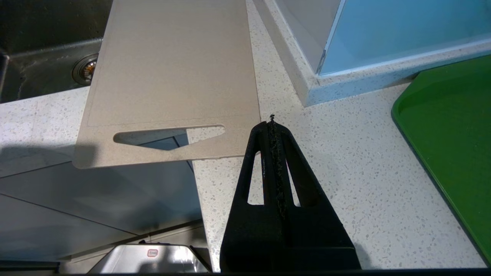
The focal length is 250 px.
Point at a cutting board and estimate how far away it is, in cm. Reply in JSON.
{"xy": [174, 81], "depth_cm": 37.0}
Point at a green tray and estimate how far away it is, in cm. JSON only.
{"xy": [442, 106], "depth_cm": 35.0}
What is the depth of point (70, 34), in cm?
69.7
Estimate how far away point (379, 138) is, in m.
0.329
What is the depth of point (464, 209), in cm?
28.5
